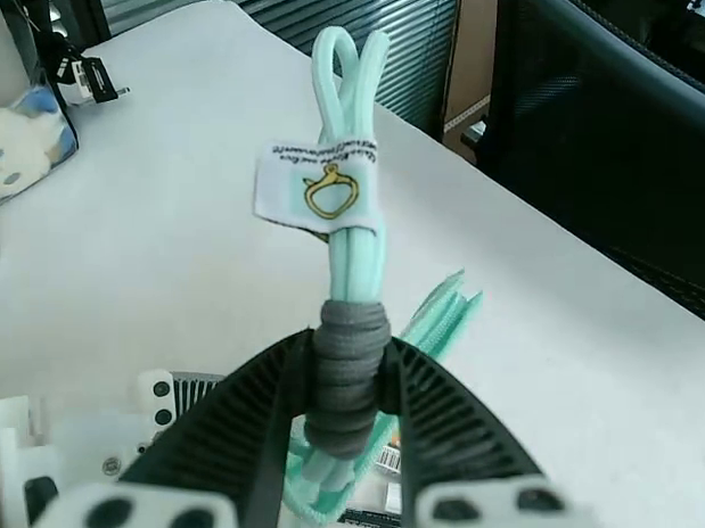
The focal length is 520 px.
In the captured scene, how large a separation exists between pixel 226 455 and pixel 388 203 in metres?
0.441

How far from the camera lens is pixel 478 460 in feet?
0.293

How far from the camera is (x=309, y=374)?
12.5 cm

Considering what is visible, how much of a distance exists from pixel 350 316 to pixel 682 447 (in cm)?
41.1

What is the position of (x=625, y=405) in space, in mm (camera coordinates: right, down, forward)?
(223, 116, 427)

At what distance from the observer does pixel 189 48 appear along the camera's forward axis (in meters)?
0.606

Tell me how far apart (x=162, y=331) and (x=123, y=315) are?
3.5 centimetres

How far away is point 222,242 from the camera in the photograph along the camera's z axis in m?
0.476

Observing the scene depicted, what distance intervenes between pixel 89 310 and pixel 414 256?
0.284 m

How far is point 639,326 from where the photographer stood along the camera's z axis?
1.536 feet

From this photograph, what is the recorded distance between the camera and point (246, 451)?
0.091 meters

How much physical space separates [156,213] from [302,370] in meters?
0.403

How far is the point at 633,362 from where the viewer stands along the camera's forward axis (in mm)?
449

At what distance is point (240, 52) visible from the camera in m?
0.610

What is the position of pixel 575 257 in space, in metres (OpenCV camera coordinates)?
(0.215, -0.006, 0.501)

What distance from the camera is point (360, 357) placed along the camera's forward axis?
12.4cm

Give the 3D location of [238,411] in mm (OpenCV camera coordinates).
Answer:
(-22, 29, 102)

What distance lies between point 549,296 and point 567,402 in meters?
0.098
